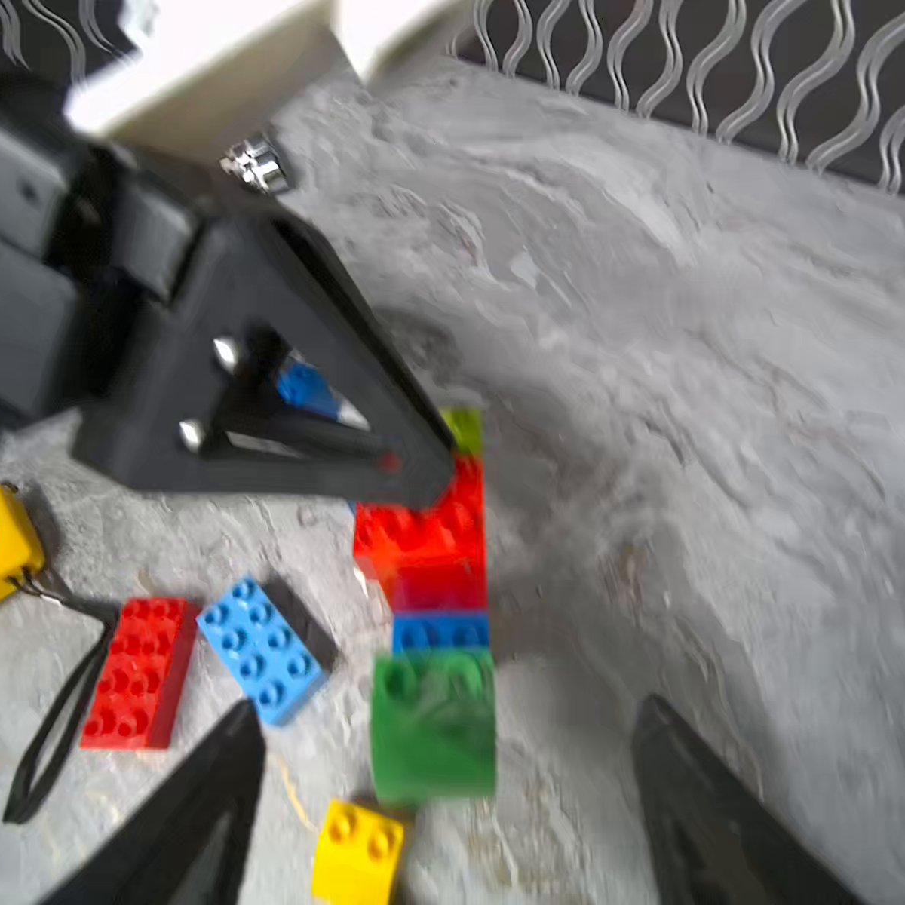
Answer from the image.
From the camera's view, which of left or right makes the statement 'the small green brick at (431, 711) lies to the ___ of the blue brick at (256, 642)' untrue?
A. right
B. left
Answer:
B
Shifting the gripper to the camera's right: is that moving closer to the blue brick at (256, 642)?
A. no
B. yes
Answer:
A
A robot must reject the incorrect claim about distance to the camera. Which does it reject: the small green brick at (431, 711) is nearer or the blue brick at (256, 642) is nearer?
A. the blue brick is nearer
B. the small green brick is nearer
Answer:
A
